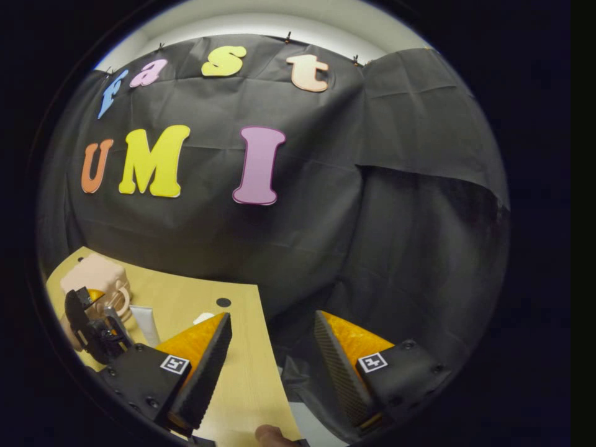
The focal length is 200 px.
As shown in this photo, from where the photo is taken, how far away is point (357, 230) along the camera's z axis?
2.818 ft

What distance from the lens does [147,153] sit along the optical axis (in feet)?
1.82

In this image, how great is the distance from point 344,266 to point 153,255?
86.7cm

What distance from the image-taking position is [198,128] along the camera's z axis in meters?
0.59

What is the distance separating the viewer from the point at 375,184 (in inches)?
31.59

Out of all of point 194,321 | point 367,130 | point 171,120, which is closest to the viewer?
point 194,321

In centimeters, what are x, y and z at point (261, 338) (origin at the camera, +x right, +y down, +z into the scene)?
(-9.8, 39.1, 48.5)

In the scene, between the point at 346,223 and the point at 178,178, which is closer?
the point at 178,178

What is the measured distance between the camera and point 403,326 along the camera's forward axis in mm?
567

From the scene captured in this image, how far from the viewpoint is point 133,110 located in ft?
1.62

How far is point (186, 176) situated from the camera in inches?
24.22

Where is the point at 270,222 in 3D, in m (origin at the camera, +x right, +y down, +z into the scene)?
(-0.107, -0.004, 0.756)

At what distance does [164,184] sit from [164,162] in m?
0.09

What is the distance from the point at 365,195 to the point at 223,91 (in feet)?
2.64

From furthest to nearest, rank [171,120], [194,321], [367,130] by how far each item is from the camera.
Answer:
[367,130] → [171,120] → [194,321]

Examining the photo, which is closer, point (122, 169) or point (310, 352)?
point (122, 169)

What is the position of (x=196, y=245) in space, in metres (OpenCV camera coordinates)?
(-0.394, 0.098, 0.688)

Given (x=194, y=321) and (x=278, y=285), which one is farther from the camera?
(x=278, y=285)

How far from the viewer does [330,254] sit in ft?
2.88

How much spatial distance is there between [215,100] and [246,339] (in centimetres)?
97.4

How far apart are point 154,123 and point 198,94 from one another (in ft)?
0.76

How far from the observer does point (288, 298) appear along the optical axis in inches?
34.23

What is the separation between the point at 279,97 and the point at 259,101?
0.09 m
